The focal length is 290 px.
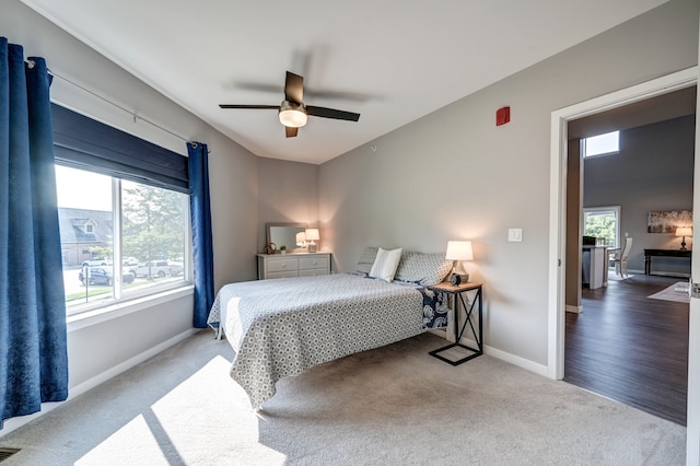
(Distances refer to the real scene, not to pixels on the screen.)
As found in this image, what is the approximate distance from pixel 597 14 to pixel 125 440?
3.94 m

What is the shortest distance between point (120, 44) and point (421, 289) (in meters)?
3.21

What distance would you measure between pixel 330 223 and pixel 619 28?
4.19m

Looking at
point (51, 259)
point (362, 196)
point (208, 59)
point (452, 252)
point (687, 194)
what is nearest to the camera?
point (51, 259)

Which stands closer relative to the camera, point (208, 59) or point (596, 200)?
point (208, 59)

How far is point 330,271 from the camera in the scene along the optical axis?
535cm

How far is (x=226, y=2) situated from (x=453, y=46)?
5.19ft

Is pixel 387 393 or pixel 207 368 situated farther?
pixel 207 368

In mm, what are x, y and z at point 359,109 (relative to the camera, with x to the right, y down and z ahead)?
(105, -1387, 3320)

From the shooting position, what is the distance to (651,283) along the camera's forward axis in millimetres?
6406

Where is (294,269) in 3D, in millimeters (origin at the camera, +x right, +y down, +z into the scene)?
(-919, 609, 4898)

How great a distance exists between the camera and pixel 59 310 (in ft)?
6.25

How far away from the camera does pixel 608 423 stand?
1.80 meters

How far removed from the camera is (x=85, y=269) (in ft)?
7.67

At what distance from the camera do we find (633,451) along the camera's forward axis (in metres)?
1.58

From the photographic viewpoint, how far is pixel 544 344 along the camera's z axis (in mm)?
2453

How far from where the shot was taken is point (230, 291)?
2.89m

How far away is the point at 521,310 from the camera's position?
263 cm

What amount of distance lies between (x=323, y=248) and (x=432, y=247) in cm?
259

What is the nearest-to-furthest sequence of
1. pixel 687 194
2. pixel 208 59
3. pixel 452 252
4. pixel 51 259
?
pixel 51 259, pixel 208 59, pixel 452 252, pixel 687 194

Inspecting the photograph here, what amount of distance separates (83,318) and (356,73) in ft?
9.46

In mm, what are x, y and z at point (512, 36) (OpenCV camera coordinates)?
(1170, -1414, 2121)

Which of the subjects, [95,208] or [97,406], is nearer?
[97,406]
